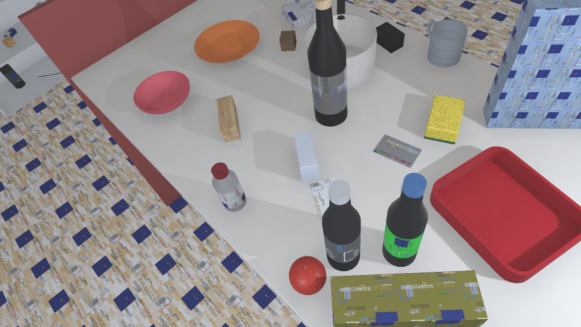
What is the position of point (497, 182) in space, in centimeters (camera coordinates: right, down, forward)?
(40.0, 3.7, 76.0)

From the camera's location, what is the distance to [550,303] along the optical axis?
62.8 cm

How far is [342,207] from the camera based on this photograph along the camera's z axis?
544mm

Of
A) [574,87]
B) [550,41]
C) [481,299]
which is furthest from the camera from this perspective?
[574,87]

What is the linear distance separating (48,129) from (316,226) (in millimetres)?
1948

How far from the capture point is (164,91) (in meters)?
1.041

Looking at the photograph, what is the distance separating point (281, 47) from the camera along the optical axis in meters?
1.069

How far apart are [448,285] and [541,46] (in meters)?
0.429

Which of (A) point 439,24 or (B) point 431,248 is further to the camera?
(A) point 439,24

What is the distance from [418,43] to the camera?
1024mm

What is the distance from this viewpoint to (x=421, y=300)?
1.942ft

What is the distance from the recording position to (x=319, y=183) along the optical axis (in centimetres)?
81.5

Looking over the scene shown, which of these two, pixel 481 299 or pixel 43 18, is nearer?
pixel 481 299

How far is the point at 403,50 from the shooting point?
1016mm

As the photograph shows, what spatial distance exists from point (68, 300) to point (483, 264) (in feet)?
4.997

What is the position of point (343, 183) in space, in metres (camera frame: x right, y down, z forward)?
(0.073, 0.028, 0.537)

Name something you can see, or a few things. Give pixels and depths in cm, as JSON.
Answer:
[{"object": "box", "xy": [390, 37], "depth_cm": 98.9}, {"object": "bottle", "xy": [342, 228], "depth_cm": 57.9}, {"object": "bowl", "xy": [162, 92], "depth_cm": 103.9}]

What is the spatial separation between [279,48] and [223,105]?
27.4cm
